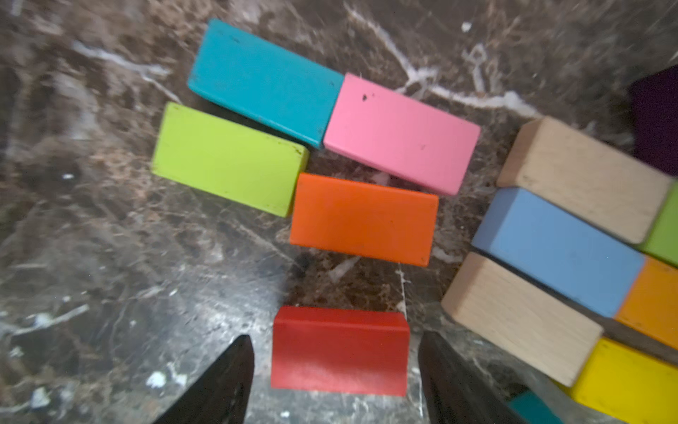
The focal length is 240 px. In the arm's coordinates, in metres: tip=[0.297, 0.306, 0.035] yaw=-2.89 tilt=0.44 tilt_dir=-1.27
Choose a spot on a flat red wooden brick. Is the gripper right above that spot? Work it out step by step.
Flat red wooden brick: at (339, 352)
Spot straight below the gripper: (339, 336)
Offset right in the picture ≈ 0.000 m
Offset up in the picture ≈ -0.007 m
Picture right, in the arm's axes = (cos(yaw), sin(yaw)) = (cos(-2.89), sin(-2.89)) = (-0.969, -0.249)
Picture up, in the arm's axes = (-sin(yaw), cos(yaw)) = (0.249, -0.969)
Move = offset right × picture right + offset up × picture up = 0.000 × (-0.969, -0.249) + (-0.007) × (0.249, -0.969) = (-0.002, 0.007) m
Target = tip + move = (0.297, 0.306) + (-0.002, 0.007) = (0.295, 0.313) m
Length of the move = √((-0.002)² + 0.007²) = 0.007 m
Lined up (within 0.02 m)? 0.007 < 0.02, so yes
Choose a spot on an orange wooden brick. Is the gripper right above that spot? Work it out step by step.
Orange wooden brick: at (363, 221)
Spot straight below the gripper: (339, 336)
Offset right in the picture ≈ 0.010 m
Offset up in the picture ≈ 0.046 m
Picture right, in the arm's axes = (cos(yaw), sin(yaw)) = (cos(-2.89), sin(-2.89)) = (-0.969, -0.249)
Picture up, in the arm's axes = (-sin(yaw), cos(yaw)) = (0.249, -0.969)
Move = offset right × picture right + offset up × picture up = 0.010 × (-0.969, -0.249) + 0.046 × (0.249, -0.969) = (0.002, -0.047) m
Target = tip + move = (0.297, 0.306) + (0.002, -0.047) = (0.299, 0.259) m
Length of the move = √(0.002² + (-0.047)²) = 0.047 m
Lined up (within 0.02 m)? 0.047 ≥ 0.02, so no
